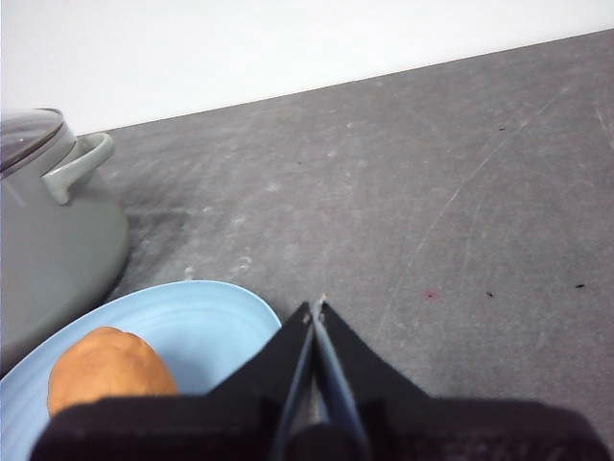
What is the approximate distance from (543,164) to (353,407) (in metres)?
0.375

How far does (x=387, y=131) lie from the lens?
1.721 ft

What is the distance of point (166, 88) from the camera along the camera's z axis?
0.770 m

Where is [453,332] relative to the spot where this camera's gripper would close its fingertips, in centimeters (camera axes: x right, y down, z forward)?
(8.3, 3.6, 12.7)

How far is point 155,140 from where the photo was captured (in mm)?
707

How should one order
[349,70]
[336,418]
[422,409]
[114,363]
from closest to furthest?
[422,409]
[336,418]
[114,363]
[349,70]

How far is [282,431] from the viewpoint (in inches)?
3.04

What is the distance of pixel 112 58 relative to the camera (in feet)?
2.450

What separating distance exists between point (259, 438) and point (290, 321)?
0.191 feet

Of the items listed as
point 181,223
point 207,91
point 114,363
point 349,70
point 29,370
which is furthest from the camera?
point 207,91

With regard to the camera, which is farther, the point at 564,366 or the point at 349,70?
the point at 349,70

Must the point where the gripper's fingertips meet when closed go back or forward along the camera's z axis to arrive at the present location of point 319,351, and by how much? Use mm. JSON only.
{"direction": "back", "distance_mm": 25}

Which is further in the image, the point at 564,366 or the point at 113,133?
the point at 113,133

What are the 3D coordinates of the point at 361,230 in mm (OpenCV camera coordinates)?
(40, 1, 370)

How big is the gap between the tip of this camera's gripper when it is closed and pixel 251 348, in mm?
164

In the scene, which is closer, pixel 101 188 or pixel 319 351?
pixel 319 351

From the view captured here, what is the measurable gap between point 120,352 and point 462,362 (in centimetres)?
18.6

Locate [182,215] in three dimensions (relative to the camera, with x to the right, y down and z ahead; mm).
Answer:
(-144, -15, 472)

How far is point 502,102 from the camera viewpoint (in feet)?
1.674

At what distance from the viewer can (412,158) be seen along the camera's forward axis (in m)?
0.451

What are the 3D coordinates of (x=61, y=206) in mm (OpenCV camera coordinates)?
(-184, -16, 317)

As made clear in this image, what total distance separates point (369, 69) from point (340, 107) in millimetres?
120

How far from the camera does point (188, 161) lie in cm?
60.0

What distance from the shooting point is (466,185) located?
38.5 centimetres

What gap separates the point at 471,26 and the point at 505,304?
0.532m

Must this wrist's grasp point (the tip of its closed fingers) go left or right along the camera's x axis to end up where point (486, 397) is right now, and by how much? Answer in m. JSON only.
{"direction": "right", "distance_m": 0.089}

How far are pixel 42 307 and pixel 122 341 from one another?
0.357 feet
